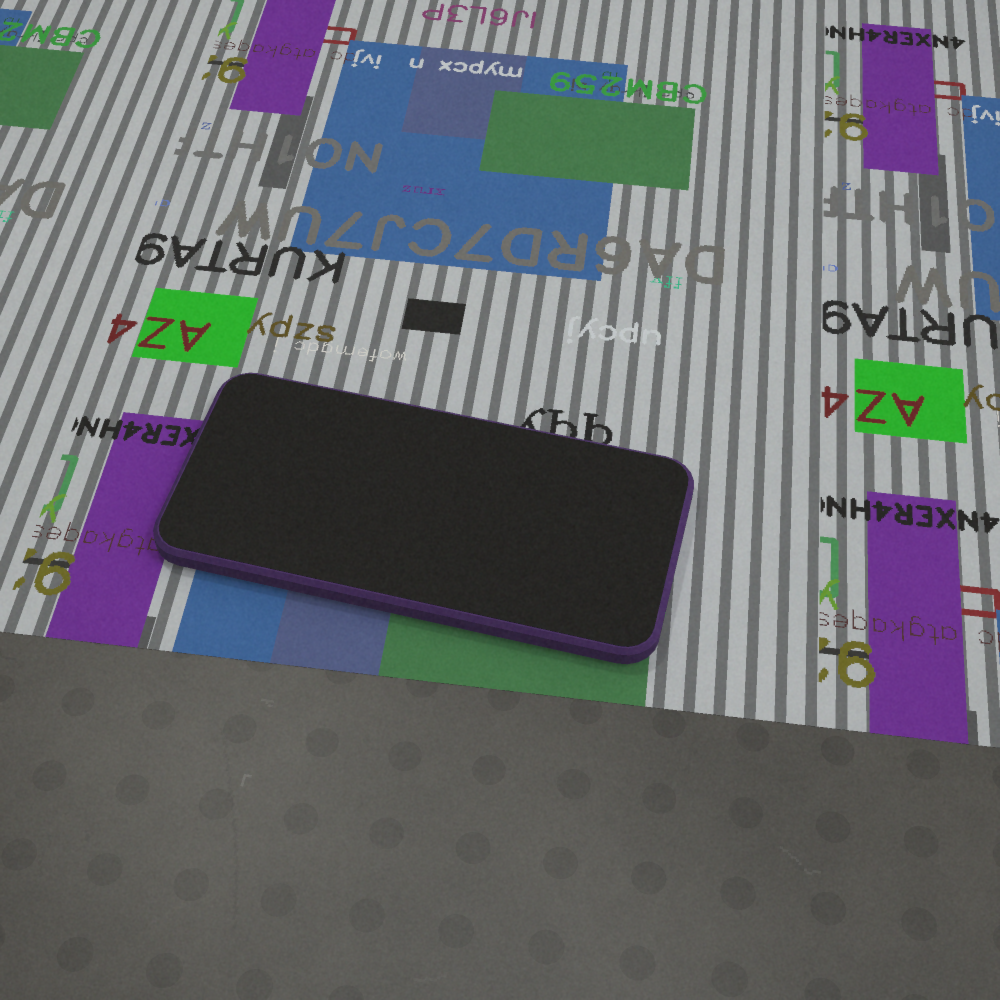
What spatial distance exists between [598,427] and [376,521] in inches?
3.34

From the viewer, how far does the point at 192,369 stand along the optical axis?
55.6 centimetres

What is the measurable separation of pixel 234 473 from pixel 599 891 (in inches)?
6.93

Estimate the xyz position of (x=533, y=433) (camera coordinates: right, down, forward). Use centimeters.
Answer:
(1.1, -2.2, 53.0)

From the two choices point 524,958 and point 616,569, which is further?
point 616,569

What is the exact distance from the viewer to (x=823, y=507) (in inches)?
20.62

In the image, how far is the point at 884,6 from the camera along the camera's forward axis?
68.2cm

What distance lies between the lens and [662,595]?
493 millimetres

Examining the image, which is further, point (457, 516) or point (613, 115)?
point (613, 115)

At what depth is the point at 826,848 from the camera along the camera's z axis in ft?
1.49

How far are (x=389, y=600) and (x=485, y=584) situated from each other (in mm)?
29

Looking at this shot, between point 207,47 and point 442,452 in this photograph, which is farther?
point 207,47

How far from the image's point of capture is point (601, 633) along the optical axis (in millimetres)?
484

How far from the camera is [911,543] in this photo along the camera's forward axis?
51.6 cm

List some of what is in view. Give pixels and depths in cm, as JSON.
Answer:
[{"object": "phone", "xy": [431, 516], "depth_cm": 50.9}]

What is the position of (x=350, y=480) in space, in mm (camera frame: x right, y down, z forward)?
(-47, -6, 518)

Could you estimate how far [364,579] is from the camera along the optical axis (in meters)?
0.49

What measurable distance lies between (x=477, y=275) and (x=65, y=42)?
21.2 centimetres
